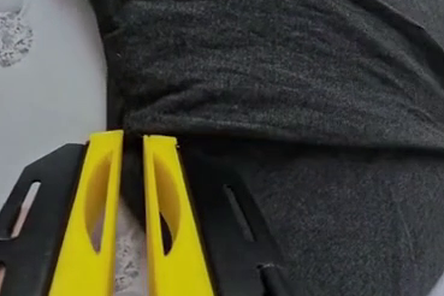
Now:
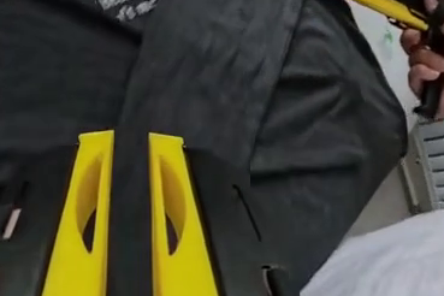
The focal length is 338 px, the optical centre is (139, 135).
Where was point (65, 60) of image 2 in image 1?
[267, 3]
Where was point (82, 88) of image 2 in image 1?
[286, 35]
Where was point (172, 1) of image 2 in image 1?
out of view
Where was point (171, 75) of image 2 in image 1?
[358, 36]
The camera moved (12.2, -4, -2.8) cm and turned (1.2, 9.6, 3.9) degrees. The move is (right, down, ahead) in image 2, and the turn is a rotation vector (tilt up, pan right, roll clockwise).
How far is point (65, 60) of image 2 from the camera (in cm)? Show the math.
Match in image 1: (267, 3)
Lens distortion: too large to triangulate
Depth ≈ 30.1 cm
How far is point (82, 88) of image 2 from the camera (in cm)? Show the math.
Match in image 1: (286, 35)
Lens distortion: too large to triangulate
Depth ≈ 30.2 cm
